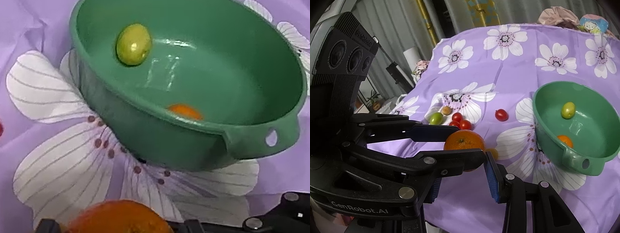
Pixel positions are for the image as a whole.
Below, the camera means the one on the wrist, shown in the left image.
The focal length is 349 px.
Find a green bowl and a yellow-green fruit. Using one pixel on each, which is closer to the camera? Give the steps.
Green bowl: at (259, 140), depth: about 21.3 cm
Yellow-green fruit: at (133, 44), depth: about 33.3 cm
Compare the depths: 21.3 < 33.3
Answer: green bowl
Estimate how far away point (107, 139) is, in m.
0.245
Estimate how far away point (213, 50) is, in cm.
36.6
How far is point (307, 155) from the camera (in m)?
0.318
